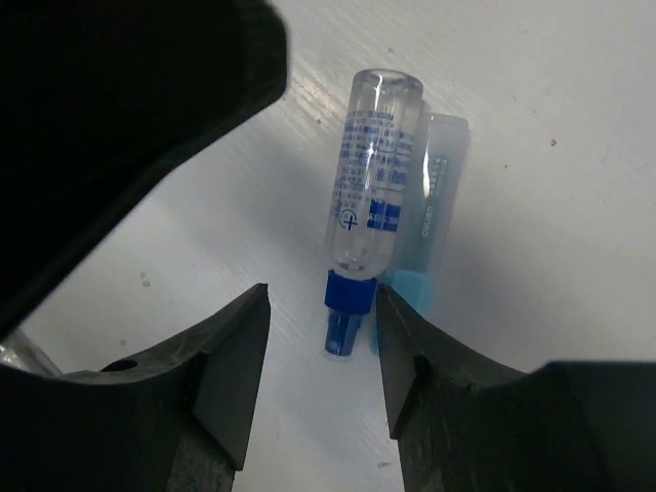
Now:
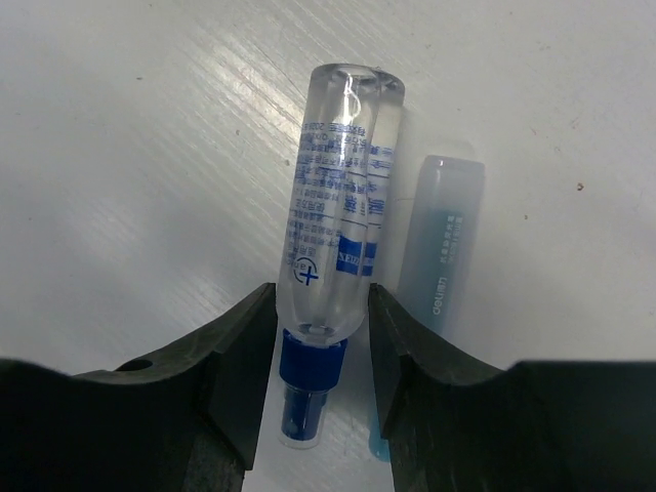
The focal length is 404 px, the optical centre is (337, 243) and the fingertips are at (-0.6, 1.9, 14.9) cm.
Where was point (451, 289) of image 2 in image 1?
[438, 217]
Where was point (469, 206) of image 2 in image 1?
[455, 152]
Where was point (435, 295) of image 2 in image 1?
[423, 221]
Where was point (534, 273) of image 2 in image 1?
[512, 211]
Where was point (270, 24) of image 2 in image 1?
[311, 19]
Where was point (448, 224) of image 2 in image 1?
[435, 165]
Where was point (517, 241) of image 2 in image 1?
[497, 184]
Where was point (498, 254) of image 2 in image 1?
[481, 195]
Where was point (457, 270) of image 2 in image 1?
[443, 202]
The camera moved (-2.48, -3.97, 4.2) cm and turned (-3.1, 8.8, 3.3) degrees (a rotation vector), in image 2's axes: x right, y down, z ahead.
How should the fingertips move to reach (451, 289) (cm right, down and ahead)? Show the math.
Match in image 1: (438, 217)
Lens distortion: small
With the camera's turn undone = (438, 217) rotated by (3.1, -8.8, -3.3) degrees = (372, 192)
Shift in y = 192 − 289 = -97 px
Pixels from centre = 192 − 243 = -51 px
Depth = (focal length × move down − pixels from centre × move ahead) / shift = (404 × (-3.97) − (-51) × 4.2) / (-97) = (-1603.88 − (-214.2)) / (-97) = -1389.68 / (-97) = 14.3 cm
Right of the camera = (x − centre x) × depth / focal length = (451 − 337) × 14.3 / 404 = 4.0 cm
Down from the camera = (y − centre y) × depth / focal length = (289 − 243) × 14.3 / 404 = 1.6 cm
Offset = (right, down, depth) − fingertips = (4.0, 1.6, 14.3) − (-0.6, 1.9, 14.9) = (4.6, -0.3, -0.6) cm
Would the fingertips close on that exact spot? maybe
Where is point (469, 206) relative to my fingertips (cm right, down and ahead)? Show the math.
Match in image 1: (455, 152)
Lens distortion: small
With the camera's turn undone = (455, 152) rotated by (3.1, -8.8, -3.3) degrees = (385, 127)
Shift in x = 385 − 469 = -84 px
Pixels from centre = 385 − 337 = 48 px
Depth = (focal length × move right − pixels from centre × move ahead) / shift = (404 × (-2.48) − 48 × 4.2) / (-84) = (-1001.92 − 201.6) / (-84) = -1203.52 / (-84) = 14.3 cm
Right of the camera = (x − centre x) × depth / focal length = (469 − 337) × 14.3 / 404 = 4.7 cm
Down from the camera = (y − centre y) × depth / focal length = (206 − 243) × 14.3 / 404 = -1.3 cm
Offset = (right, down, depth) − fingertips = (4.7, -1.3, 14.3) − (-0.6, 1.9, 14.9) = (5.3, -3.2, -0.6) cm
Would the fingertips close on that exact spot? no
